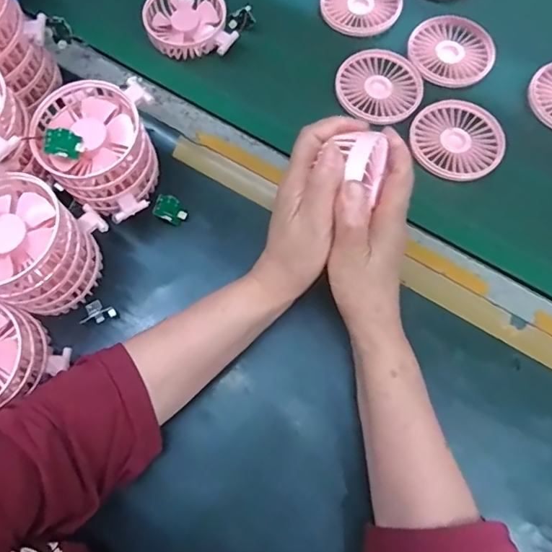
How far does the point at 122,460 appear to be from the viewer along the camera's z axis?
37.9 centimetres

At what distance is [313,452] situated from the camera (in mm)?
415

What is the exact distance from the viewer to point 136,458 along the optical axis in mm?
395

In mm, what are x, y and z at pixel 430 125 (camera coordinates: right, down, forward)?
(157, -157, 515)

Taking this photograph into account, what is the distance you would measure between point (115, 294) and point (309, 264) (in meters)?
0.203

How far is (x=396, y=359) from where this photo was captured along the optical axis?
1.198ft

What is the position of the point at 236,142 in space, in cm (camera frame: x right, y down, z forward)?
(-4.2, -13.9, 49.8)

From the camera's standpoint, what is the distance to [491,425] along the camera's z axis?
443 millimetres

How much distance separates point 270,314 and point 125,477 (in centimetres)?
17.4

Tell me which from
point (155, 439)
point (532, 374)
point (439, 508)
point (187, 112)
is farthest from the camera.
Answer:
point (187, 112)

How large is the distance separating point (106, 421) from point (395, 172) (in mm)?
282

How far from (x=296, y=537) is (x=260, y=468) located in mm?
55

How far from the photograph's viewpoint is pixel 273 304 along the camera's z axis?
1.235 ft

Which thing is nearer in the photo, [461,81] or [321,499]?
[321,499]

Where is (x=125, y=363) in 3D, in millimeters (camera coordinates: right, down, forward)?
(-115, 65, 369)

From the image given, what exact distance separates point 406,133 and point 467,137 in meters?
0.058

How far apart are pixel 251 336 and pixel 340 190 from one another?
135mm

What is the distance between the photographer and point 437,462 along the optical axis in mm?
364

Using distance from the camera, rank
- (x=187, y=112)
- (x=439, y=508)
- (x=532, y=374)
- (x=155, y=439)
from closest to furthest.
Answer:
(x=439, y=508)
(x=155, y=439)
(x=532, y=374)
(x=187, y=112)

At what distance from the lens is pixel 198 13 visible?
52.8cm

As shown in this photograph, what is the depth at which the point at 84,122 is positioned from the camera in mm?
396

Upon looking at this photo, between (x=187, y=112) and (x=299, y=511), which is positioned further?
(x=187, y=112)

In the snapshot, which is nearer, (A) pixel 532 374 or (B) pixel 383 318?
(B) pixel 383 318
